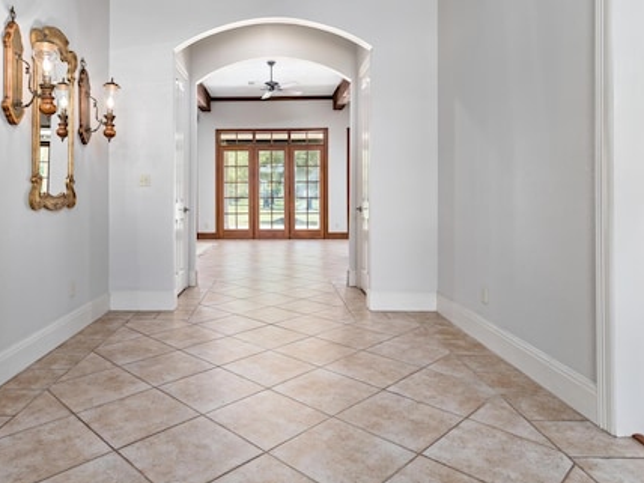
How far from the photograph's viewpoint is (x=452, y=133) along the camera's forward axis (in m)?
4.01

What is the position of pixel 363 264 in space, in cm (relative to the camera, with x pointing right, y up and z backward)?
(45, -25, -538)

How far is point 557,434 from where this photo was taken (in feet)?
7.43

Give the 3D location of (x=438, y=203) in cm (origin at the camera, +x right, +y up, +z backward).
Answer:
(106, 37, -438)

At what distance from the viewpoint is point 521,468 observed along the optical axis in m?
1.96

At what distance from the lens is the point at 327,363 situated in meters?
3.05

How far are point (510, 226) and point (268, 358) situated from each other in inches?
71.8

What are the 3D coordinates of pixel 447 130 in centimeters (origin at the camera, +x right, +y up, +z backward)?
(109, 100, -411)

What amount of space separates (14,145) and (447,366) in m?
3.06

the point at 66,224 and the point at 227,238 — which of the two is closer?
the point at 66,224

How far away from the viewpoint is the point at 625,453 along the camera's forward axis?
6.99 feet

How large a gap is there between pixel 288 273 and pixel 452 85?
12.1 ft

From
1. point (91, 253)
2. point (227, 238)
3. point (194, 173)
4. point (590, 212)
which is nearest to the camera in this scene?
point (590, 212)

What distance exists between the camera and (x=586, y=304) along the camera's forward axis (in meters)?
2.45

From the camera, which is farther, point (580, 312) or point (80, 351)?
point (80, 351)

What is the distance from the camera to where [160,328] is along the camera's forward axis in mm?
3659

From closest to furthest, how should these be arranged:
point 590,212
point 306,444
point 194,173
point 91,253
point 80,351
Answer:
1. point 306,444
2. point 590,212
3. point 80,351
4. point 91,253
5. point 194,173

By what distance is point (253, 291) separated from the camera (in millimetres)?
5379

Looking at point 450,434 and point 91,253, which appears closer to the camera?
point 450,434

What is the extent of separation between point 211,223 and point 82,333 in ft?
27.2

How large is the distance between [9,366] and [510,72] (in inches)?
142

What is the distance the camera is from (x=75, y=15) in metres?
3.24

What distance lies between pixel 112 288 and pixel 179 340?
123 cm
